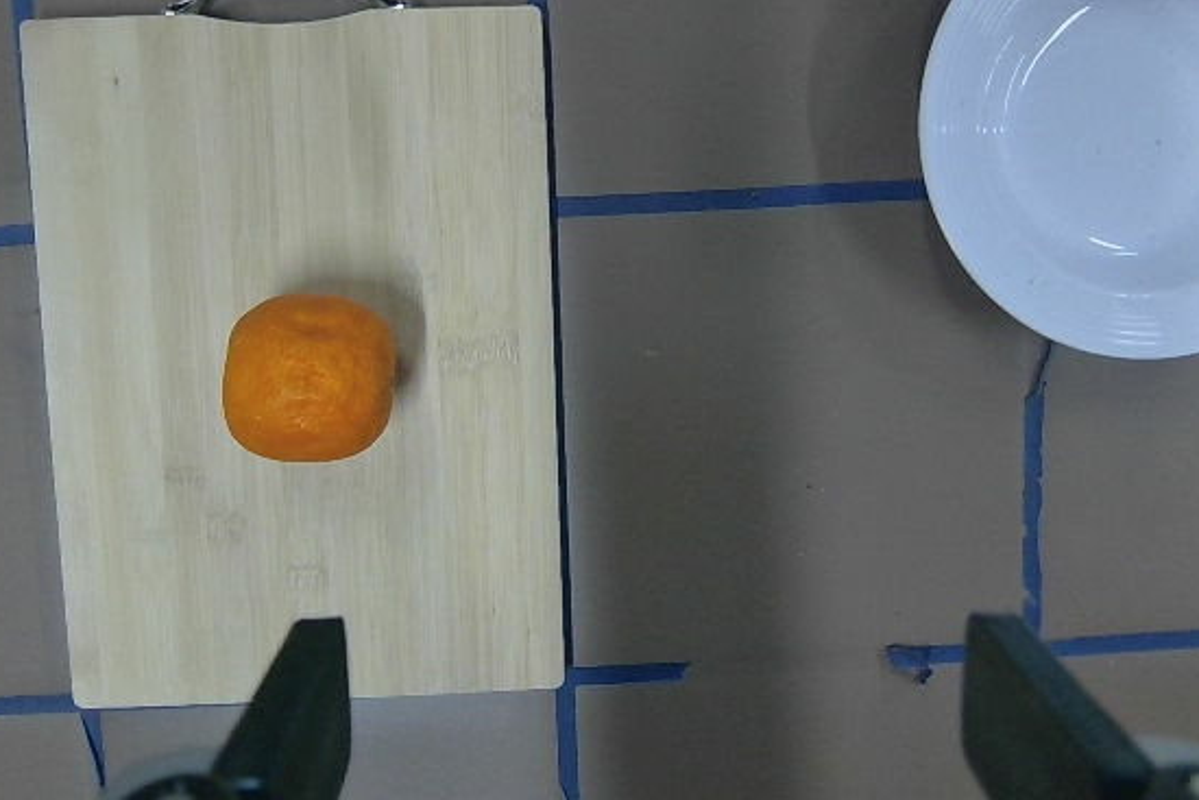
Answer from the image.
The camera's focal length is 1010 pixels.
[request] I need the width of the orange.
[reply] 0.074 m
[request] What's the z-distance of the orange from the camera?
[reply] 0.427 m
